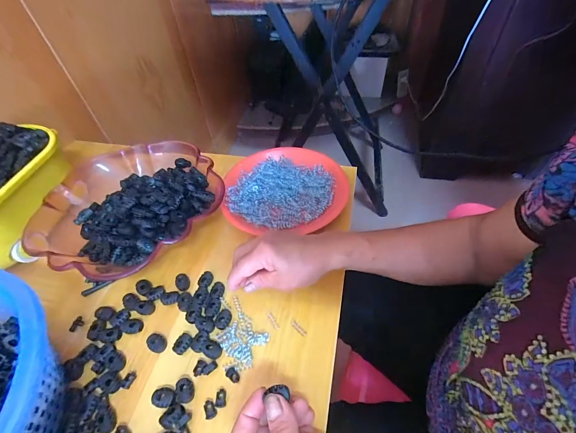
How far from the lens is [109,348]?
0.32 m

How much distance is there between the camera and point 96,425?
0.27 meters

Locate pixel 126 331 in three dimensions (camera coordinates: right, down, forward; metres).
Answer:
(-0.186, 0.131, 0.332)

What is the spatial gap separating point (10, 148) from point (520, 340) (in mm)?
607

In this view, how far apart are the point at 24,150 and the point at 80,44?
0.48 meters

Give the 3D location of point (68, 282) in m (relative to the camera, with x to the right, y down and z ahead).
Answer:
(-0.291, 0.087, 0.382)

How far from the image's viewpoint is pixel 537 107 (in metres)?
0.89

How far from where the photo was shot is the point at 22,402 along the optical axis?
0.730ft

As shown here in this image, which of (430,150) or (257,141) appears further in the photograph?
(257,141)

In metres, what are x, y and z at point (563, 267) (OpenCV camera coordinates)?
(0.175, 0.033, 0.183)

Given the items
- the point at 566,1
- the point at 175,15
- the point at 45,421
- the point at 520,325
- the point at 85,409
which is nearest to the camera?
the point at 520,325

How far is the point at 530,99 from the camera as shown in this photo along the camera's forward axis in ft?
2.89

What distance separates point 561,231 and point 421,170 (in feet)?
3.54

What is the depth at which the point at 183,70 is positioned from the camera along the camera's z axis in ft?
3.77

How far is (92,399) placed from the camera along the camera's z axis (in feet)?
0.95

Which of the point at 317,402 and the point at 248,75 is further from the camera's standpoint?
the point at 248,75

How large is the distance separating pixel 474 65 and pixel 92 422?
1.12m

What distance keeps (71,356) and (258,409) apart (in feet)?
0.75

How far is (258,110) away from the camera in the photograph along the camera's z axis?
1.42m

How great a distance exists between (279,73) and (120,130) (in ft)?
2.28

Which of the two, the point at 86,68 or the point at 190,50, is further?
the point at 190,50

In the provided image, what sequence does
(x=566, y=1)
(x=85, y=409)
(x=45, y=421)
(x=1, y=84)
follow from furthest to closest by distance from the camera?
1. (x=566, y=1)
2. (x=1, y=84)
3. (x=85, y=409)
4. (x=45, y=421)

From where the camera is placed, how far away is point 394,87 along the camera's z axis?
4.859 feet
